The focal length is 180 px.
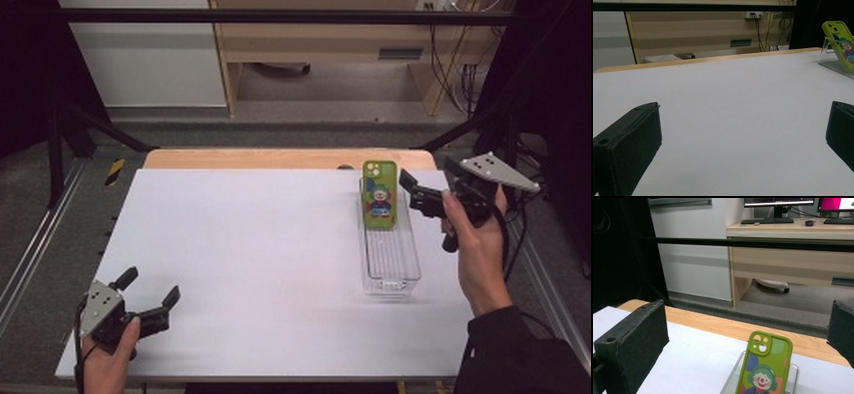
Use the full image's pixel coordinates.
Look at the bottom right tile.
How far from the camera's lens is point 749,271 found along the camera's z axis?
1519 millimetres

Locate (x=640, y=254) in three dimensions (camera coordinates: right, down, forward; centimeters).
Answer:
(-69.3, -34.6, 151.1)

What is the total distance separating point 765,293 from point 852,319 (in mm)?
1924

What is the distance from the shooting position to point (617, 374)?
2.29 inches

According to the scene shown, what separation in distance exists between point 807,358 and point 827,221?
51.29 inches

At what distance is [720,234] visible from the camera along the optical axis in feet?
4.697

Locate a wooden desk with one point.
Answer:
(807, 264)

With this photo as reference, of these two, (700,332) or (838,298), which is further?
(838,298)

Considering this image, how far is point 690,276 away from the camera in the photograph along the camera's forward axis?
5.888 ft

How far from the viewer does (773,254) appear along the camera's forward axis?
136.0cm

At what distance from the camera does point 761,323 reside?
1.526m

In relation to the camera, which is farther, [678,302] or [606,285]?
[678,302]

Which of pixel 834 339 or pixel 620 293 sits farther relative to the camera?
pixel 620 293

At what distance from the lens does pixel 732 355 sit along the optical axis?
0.414 meters

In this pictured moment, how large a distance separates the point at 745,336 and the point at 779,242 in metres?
0.691

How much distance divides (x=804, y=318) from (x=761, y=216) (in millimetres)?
1212

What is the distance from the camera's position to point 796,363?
0.375m

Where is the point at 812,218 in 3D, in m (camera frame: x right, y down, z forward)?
(0.780, -0.673, 1.502)
